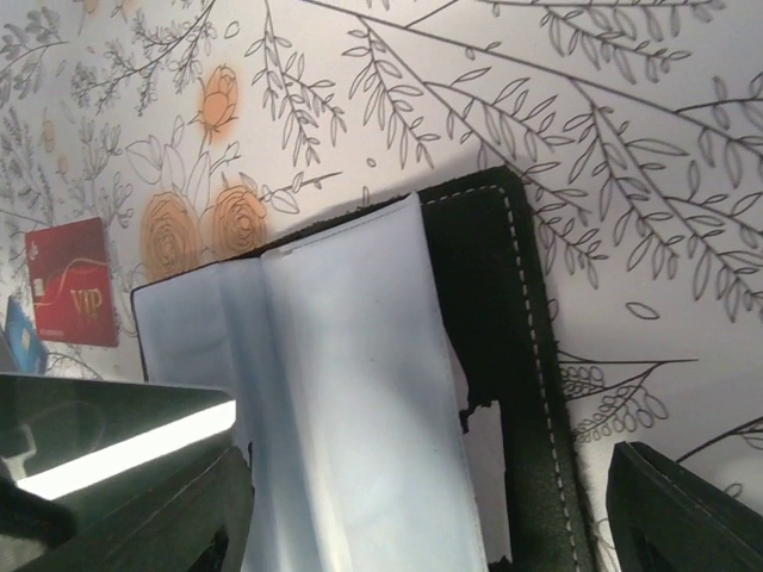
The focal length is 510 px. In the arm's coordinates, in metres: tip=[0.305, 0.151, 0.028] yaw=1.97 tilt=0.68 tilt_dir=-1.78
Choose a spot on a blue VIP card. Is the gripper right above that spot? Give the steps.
Blue VIP card: pixel (19, 330)
Where the gripper would land: (479, 444)
Error right in the image ≈ -0.280 m
Error up in the image ≈ 0.003 m
Image right, in the arm's axes = (cos(yaw), sin(yaw)) = (cos(1.97), sin(1.97)) = (-0.389, 0.921)
Image up, in the arm's axes = (-sin(yaw), cos(yaw)) = (-0.921, -0.389)
Move = error right × image right + error up × image up = -0.280 × (-0.389, 0.921) + 0.003 × (-0.921, -0.389) = (0.106, -0.259) m
Goal = tip + move = (0.305, 0.151) + (0.106, -0.259) = (0.411, -0.108) m
Distance to move = √(0.106² + (-0.259)²) = 0.280 m
Lined up (within 0.02 m)? 0.280 ≥ 0.02, so no
